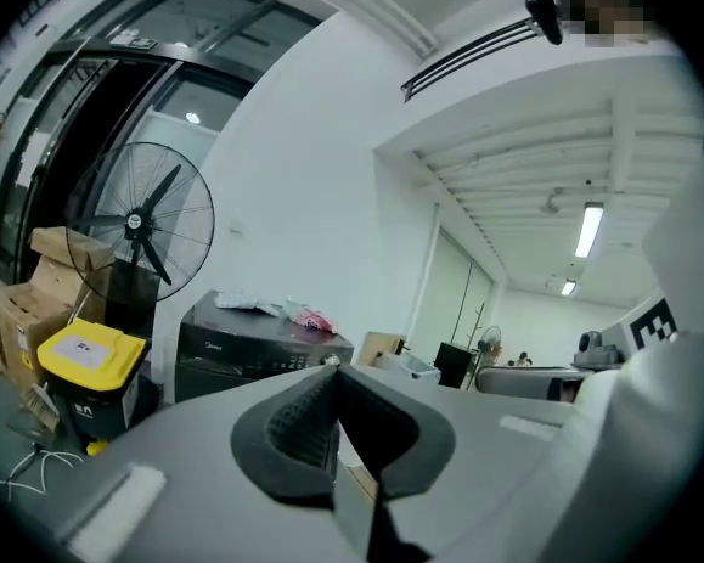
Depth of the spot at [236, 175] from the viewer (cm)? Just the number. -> 94
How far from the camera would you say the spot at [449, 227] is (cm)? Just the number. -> 255
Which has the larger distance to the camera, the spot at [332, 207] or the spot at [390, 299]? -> spot at [390, 299]
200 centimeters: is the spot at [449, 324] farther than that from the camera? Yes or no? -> yes
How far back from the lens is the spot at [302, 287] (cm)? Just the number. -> 130
